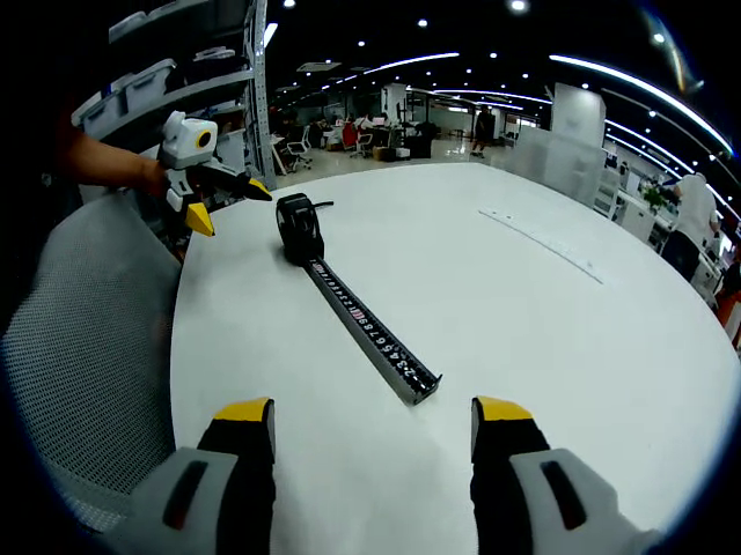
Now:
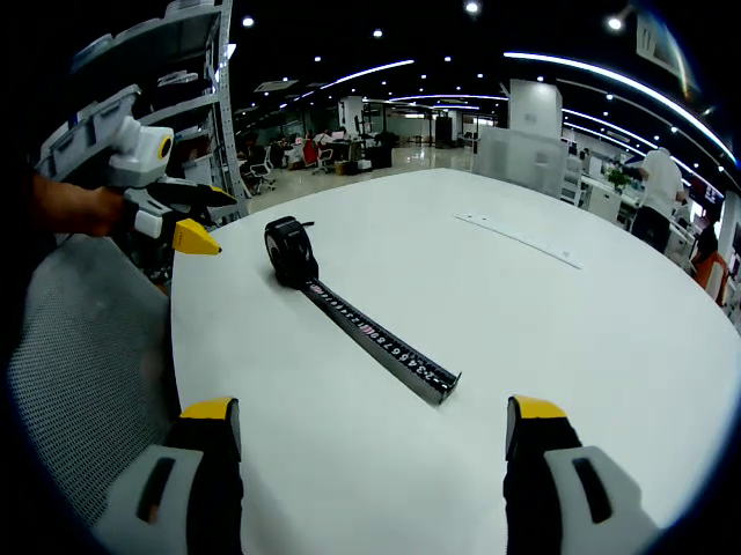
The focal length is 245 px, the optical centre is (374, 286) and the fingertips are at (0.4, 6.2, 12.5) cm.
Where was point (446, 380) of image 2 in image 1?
[425, 380]
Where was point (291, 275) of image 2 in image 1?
[293, 251]
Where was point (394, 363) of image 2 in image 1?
[376, 354]
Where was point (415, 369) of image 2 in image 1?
[395, 363]
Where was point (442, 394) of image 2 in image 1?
[417, 395]
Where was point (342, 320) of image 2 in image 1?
[335, 302]
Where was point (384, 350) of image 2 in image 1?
[369, 339]
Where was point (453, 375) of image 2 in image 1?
[433, 375]
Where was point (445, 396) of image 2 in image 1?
[420, 397]
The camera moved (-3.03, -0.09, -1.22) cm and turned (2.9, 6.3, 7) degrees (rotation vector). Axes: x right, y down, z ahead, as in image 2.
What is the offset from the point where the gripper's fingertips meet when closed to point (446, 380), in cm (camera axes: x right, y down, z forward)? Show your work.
In image 1: (425, 380)
Lens distortion: small
Without the rotation = (425, 380) rotated by (-2.9, -6.3, -7) degrees = (410, 387)
Shift in x = 410 - 446 = -36 px
Pixels from centre = 410 - 374 = 36 px
Depth = (focal length * move right - pixels from centre * move ahead) / shift = (245 * (-3.03) - 36 * (-1.22)) / (-36) = (-742.35 - (-43.92)) / (-36) = -698.43 / (-36) = 19.4 cm
Right of the camera ~ 6.1 cm
Down from the camera ~ 8.1 cm
Offset = (right, down, depth) - fingertips = (6.1, 8.1, 19.4) - (0.4, 6.2, 12.5) = (5.7, 1.9, 6.9) cm
Would closing now pinch that exact spot? no
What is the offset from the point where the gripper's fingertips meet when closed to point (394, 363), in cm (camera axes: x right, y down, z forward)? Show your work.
In image 1: (376, 354)
Lens distortion: small
Without the rotation = (376, 354) rotated by (-2.9, -6.3, -7) degrees = (358, 369)
Shift in x = 358 - 394 = -36 px
Pixels from centre = 358 - 374 = -16 px
Depth = (focal length * move right - pixels from centre * move ahead) / shift = (245 * (-3.03) - (-16) * (-1.22)) / (-36) = (-742.35 - 19.52) / (-36) = -761.87 / (-36) = 21.2 cm
Right of the camera ~ 1.7 cm
Down from the camera ~ 6.9 cm
Offset = (right, down, depth) - fingertips = (1.7, 6.9, 21.2) - (0.4, 6.2, 12.5) = (1.3, 0.7, 8.7) cm
Would closing now pinch that exact spot? no
